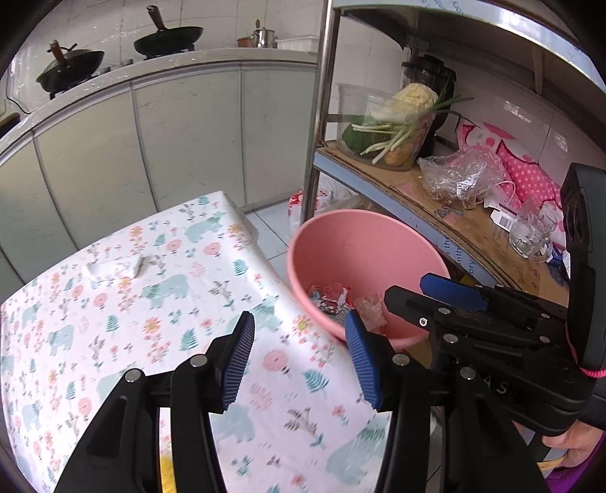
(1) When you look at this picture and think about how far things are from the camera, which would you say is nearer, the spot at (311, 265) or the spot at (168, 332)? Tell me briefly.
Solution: Going with the spot at (168, 332).
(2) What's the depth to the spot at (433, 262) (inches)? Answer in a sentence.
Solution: It's 12.2in away.
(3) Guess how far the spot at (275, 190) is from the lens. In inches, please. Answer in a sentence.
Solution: Its depth is about 44.2in.
